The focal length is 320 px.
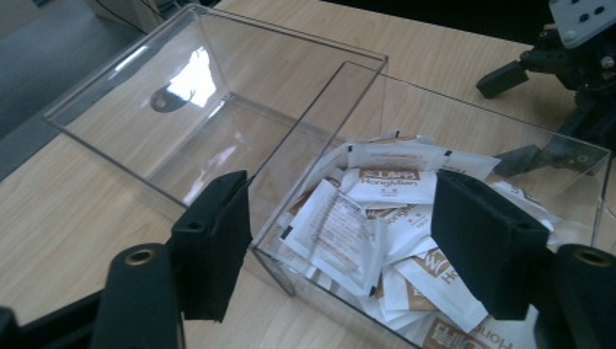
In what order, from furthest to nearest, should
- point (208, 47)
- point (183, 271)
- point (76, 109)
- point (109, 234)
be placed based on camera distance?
point (208, 47) → point (109, 234) → point (76, 109) → point (183, 271)

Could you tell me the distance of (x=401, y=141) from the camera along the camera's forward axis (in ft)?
0.714

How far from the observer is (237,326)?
235mm

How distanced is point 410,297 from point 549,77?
30.2cm

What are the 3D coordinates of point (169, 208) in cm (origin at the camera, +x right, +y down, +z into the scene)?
(-9.9, 2.4, 22.4)

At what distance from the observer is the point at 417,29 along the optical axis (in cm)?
39.7

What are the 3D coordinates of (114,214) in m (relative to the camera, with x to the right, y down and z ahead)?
(-0.185, 0.038, 0.299)

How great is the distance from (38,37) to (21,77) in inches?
12.87

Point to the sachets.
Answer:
(378, 211)

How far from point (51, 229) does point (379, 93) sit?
323 millimetres

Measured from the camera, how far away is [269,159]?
18.2 cm

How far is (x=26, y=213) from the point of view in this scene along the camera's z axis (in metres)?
0.311

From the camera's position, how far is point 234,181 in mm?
91

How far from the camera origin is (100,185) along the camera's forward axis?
320 millimetres

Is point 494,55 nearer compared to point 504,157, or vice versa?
point 504,157

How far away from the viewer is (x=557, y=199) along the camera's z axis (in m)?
0.207

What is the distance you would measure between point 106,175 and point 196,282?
316 millimetres

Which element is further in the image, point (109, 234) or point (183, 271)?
point (109, 234)
